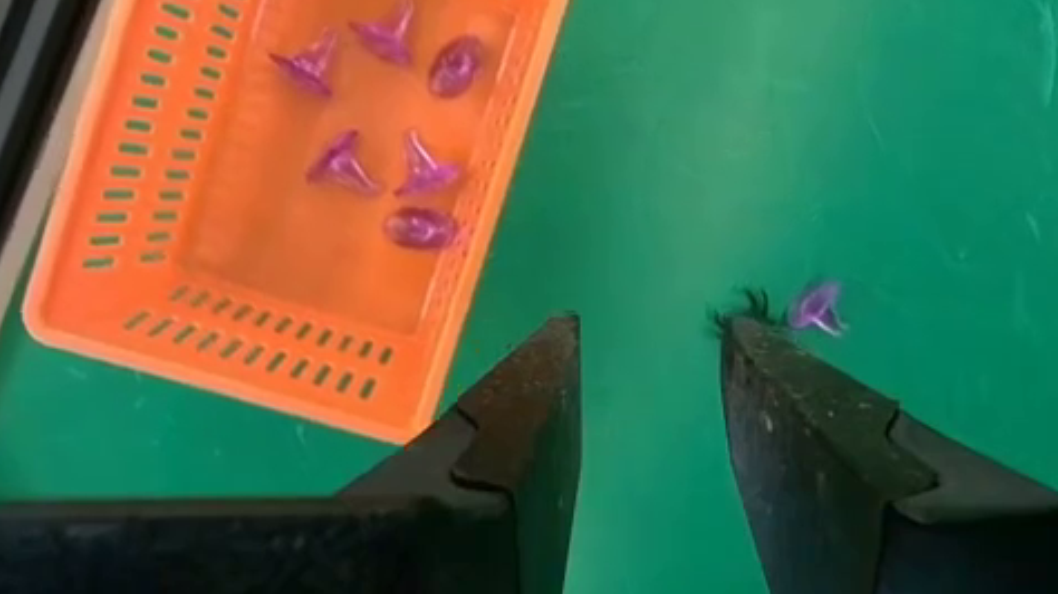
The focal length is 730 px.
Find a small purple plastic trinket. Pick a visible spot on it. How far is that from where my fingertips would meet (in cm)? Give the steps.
Where the fingertips would meet: at (655, 347), depth ≈ 11.0 cm
Small purple plastic trinket: at (460, 56), depth ≈ 24.6 cm
Ahead = object depth − fingertip depth = 24.6 − 11.0 = 13.6 cm
Right of the fingertips ≈ -5.4 cm
Down from the fingertips ≈ -7.5 cm
Total distance = √(ahead² + right² + down²) = √(13.6² + (-5.4)² + (-7.5)²) = 16.4 cm
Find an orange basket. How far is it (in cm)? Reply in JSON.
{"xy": [222, 278], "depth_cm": 24.7}
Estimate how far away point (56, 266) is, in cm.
19.4
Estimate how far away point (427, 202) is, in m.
0.25
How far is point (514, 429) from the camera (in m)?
0.07
